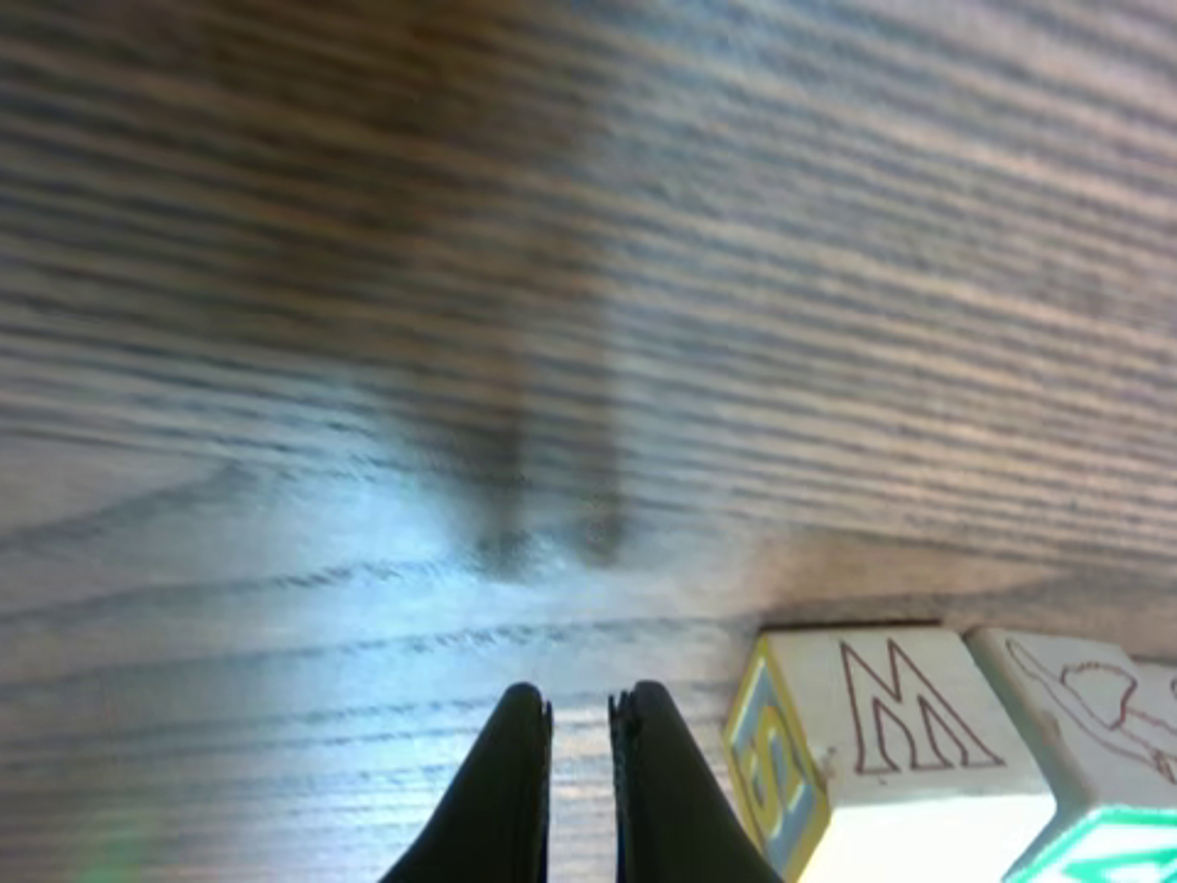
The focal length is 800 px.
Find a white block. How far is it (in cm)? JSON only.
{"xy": [891, 786], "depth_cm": 9.5}
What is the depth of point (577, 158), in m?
0.074
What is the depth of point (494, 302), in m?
0.081
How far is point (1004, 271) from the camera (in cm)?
8.6
